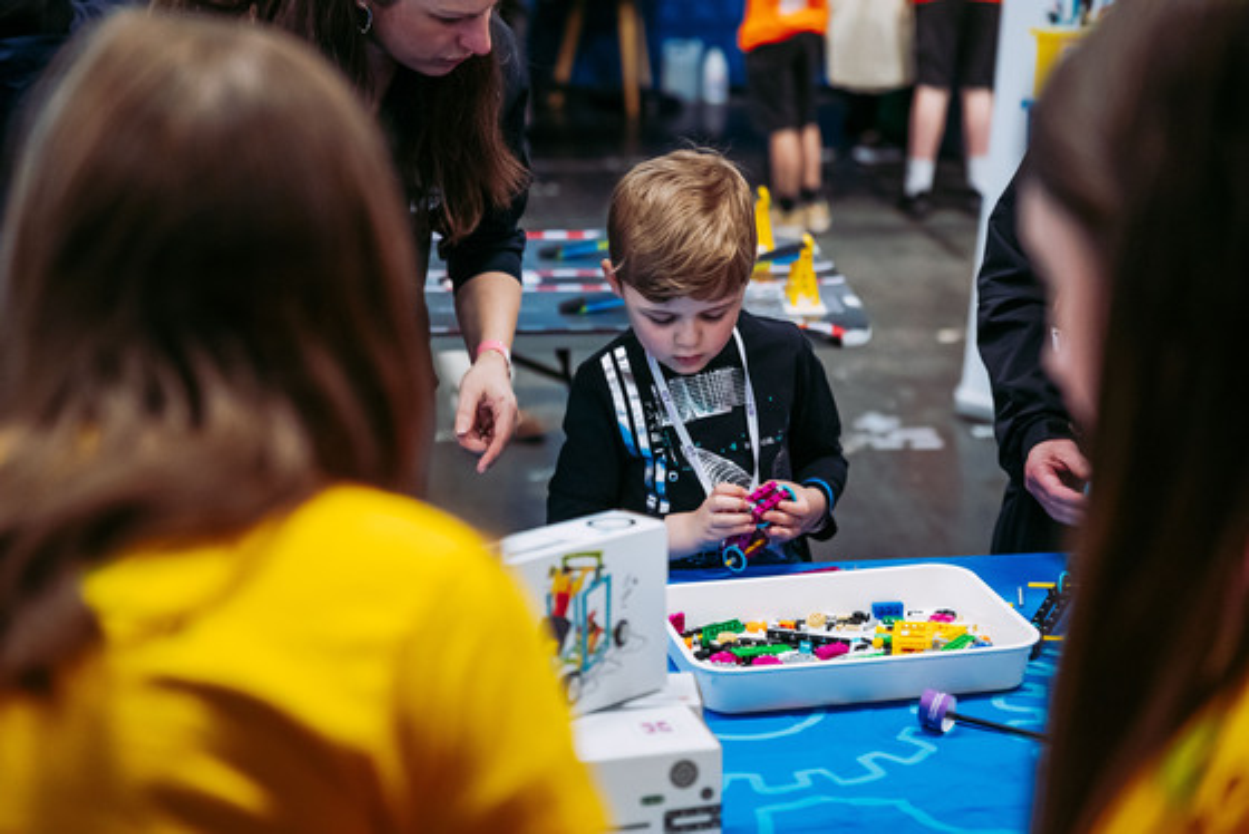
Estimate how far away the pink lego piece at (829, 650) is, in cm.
157.6
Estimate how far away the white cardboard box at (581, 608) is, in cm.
119.6
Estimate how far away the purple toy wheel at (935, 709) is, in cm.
145.9
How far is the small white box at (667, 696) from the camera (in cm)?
125.8
